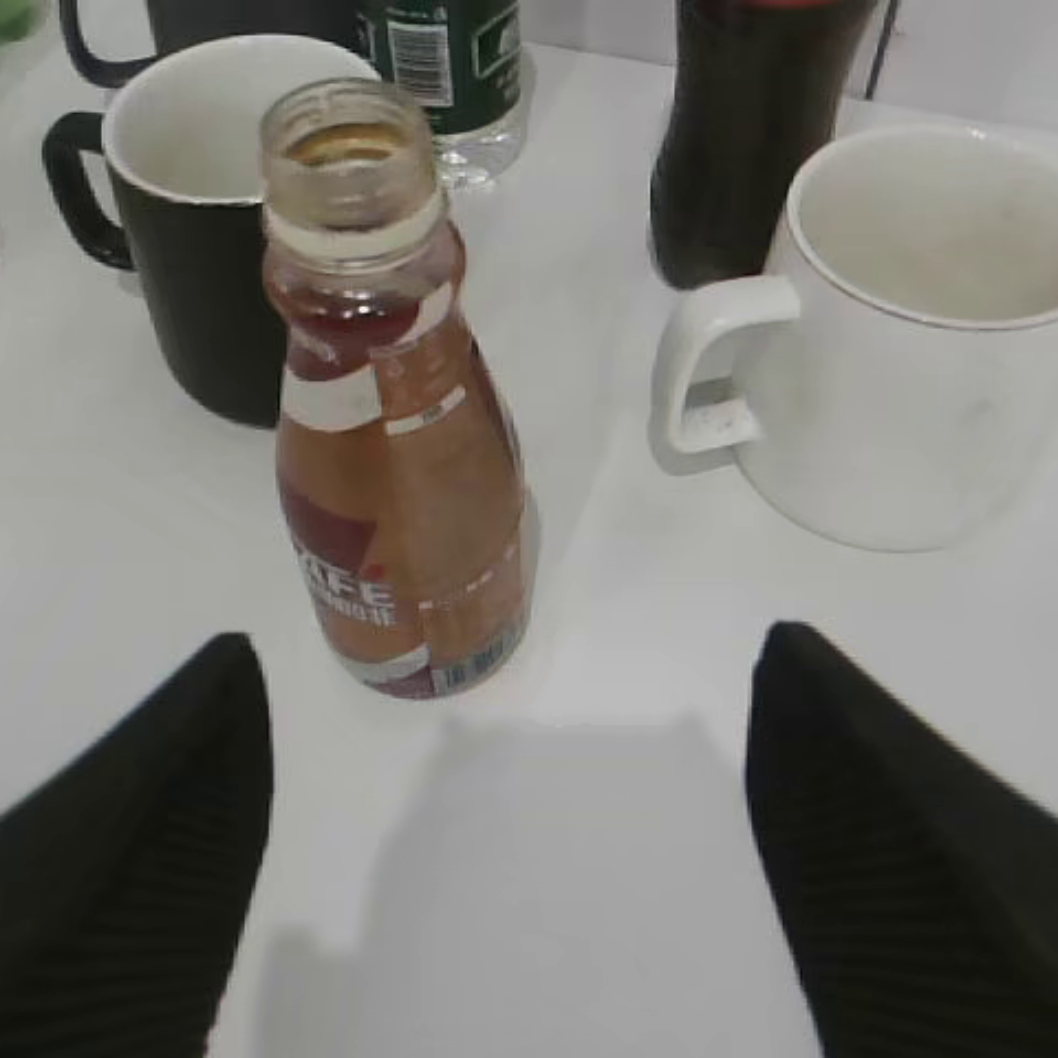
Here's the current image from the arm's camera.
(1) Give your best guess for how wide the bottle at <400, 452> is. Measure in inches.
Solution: 1.6 in.
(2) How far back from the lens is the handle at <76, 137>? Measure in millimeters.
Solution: 324 mm.
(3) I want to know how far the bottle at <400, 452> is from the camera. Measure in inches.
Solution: 8.2 in.
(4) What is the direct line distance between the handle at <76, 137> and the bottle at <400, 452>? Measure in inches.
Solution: 7.4 in.
